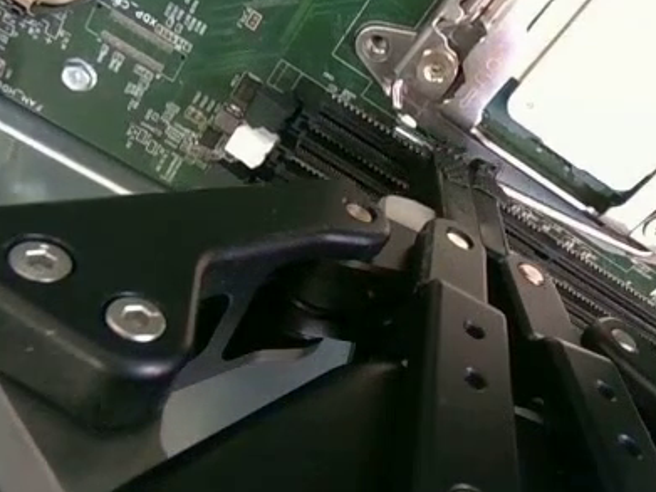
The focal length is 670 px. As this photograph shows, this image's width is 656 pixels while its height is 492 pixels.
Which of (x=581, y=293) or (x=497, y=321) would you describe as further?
(x=581, y=293)

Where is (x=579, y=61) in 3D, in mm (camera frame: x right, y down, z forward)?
(52, -38, 132)

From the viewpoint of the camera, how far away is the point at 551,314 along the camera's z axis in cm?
11.2

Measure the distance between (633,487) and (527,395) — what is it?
0.086ft

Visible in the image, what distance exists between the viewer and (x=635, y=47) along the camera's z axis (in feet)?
0.421

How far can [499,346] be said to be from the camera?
3.57 inches

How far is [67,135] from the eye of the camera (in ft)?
0.557

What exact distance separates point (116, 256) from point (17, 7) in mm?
90

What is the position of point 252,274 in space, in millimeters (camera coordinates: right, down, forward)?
(-10, 4, 96)

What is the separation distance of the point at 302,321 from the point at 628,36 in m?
0.086

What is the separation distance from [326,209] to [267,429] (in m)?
0.045

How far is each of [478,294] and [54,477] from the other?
2.59 inches

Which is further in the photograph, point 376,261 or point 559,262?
point 559,262

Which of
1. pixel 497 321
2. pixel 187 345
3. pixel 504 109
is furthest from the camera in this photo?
pixel 504 109

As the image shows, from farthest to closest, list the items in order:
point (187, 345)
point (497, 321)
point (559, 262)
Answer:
point (559, 262), point (497, 321), point (187, 345)

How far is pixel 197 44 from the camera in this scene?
0.151 m

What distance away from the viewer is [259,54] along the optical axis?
150 mm

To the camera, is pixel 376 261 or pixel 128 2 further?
pixel 128 2

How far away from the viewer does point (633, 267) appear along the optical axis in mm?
170

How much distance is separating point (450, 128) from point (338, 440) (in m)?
0.094

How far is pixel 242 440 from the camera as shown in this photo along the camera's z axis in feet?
0.227

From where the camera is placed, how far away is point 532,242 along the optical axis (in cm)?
16.5

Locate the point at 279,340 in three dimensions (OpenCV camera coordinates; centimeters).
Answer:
(-0.8, 1.5, 10.9)
